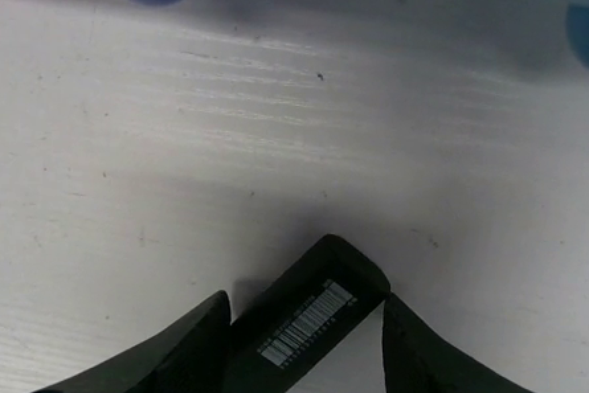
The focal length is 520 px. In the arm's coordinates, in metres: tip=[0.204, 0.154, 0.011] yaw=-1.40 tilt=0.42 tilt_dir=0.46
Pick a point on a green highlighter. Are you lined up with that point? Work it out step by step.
Green highlighter: at (301, 320)
Spot straight below the gripper: (305, 306)
Offset right in the picture ~ 0.002 m
Offset up in the picture ~ 0.004 m
Picture right, in the arm's axes = (cos(yaw), sin(yaw)) = (cos(-1.40), sin(-1.40)) = (0.170, -0.985)
Picture up, in the arm's axes = (-sin(yaw), cos(yaw)) = (0.985, 0.170)
Move = offset right * picture right + offset up * picture up = 0.002 * (0.170, -0.985) + 0.004 * (0.985, 0.170) = (0.004, -0.001) m
Goal = tip + move = (0.204, 0.154) + (0.004, -0.001) = (0.208, 0.153) m
Length of the move = sqrt(0.004**2 + (-0.001)**2) = 0.004 m
Lined up (within 0.02 m)? 0.004 < 0.02, so yes
